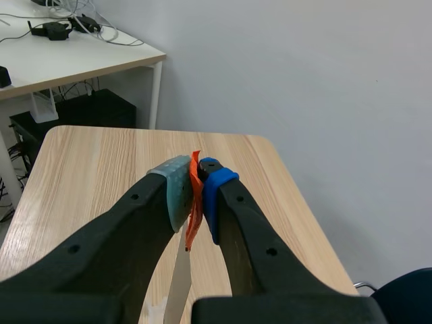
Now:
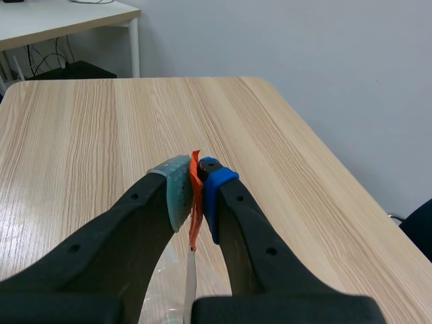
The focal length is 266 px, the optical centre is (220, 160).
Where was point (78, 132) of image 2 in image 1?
[102, 182]
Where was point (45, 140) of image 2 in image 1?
[75, 187]
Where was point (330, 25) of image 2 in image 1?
[332, 97]
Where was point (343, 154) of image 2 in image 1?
[334, 209]
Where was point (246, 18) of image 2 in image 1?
[259, 78]
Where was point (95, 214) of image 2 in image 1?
hidden
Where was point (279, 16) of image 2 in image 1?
[288, 82]
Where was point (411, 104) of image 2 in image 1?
[399, 176]
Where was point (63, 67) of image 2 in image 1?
[89, 94]
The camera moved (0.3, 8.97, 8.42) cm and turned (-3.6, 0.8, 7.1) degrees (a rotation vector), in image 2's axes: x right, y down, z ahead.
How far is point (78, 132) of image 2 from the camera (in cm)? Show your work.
Match in image 1: (102, 182)
Lens distortion: small
Without the rotation = (102, 182) rotated by (3.6, -0.8, -7.1) degrees = (101, 180)
Disparity in y = 180 − 132 = 48 px
Pixels from centre = 180 − 160 = 20 px
Depth = (focal length × move down − pixels from centre × move ahead) ÷ disparity = (266 × 8.97 − 20 × 8.42) ÷ 48 = (2386.02 − 168.4) ÷ 48 = 2217.62 ÷ 48 = 46.2 cm
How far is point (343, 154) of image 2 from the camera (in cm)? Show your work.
Match in image 1: (334, 209)
Lens distortion: small
Without the rotation = (334, 209) rotated by (3.6, -0.8, -7.1) degrees = (333, 178)
Disparity in y = 178 − 154 = 24 px
Pixels from centre = 178 − 160 = 18 px
Depth = (focal length × move down − pixels from centre × move ahead) ÷ disparity = (266 × 8.97 − 18 × 8.42) ÷ 24 = (2386.02 − 151.56) ÷ 24 = 2234.46 ÷ 24 = 93.1 cm
